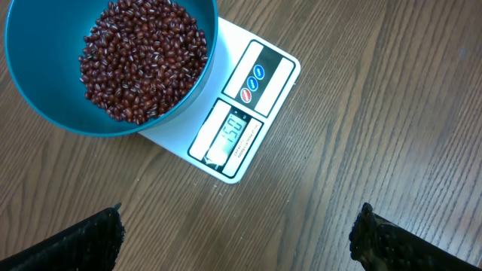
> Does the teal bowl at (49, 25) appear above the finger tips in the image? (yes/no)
yes
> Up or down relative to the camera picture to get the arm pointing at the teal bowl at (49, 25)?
up
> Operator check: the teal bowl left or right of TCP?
left
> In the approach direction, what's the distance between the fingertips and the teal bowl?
16.3 cm
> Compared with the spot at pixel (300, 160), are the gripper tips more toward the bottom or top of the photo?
bottom
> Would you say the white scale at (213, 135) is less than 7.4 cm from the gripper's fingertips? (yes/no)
no
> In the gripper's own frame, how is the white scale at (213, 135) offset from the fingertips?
2.9 cm left, 3.9 cm down, 15.8 cm forward
